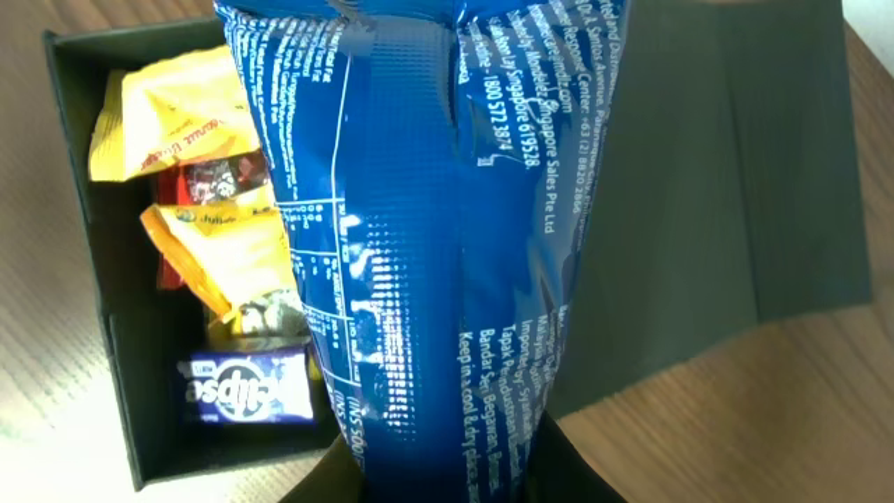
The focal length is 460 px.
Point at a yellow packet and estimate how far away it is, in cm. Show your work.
Location: (175, 116)
Opposite edges: (153, 65), (176, 164)
Span in the image = √((176 − 153)² + (164 − 65)²) = 102 px
Real span ≈ 4.3 cm
Distance = focal length × real span / span in the image = 460 × 4.3 / 102 = 19.4 cm
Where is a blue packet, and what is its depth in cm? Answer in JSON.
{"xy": [429, 102], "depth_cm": 5.4}
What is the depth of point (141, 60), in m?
0.205
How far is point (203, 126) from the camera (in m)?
0.208
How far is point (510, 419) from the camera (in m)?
0.061
